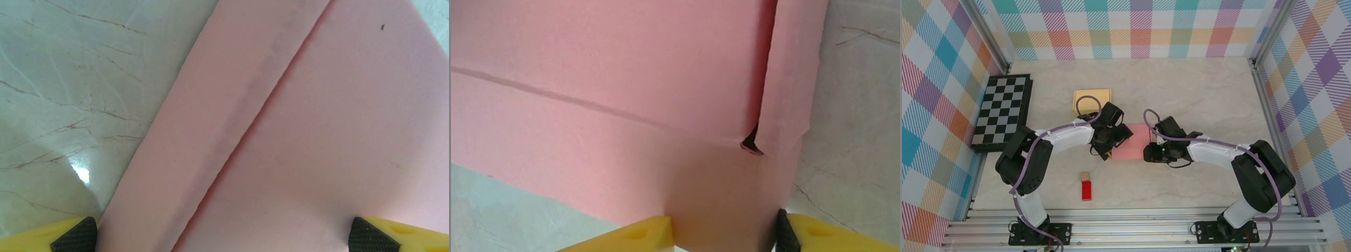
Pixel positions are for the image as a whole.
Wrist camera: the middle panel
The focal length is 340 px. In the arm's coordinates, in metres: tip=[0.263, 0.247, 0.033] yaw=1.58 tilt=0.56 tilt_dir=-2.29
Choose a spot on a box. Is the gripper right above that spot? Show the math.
Box: at (716, 207)
Where the gripper would land: (727, 232)
Error right in the picture ~ 0.001 m
Error up in the picture ~ 0.011 m
Picture right, in the arm's axes = (cos(yaw), sin(yaw)) = (cos(1.58), sin(1.58)) = (-0.009, 1.000)
Picture up, in the arm's axes = (-sin(yaw), cos(yaw)) = (-1.000, -0.009)
Move = error right * picture right + error up * picture up = 0.001 * (-0.009, 1.000) + 0.011 * (-1.000, -0.009) = (-0.011, 0.001) m
New position = tip + move = (0.263, 0.247) + (-0.011, 0.001) = (0.252, 0.248) m
Length of the move = sqrt((-0.011)**2 + 0.001**2) = 0.011 m
Lined up (within 0.02 m)? 0.011 < 0.02, so yes
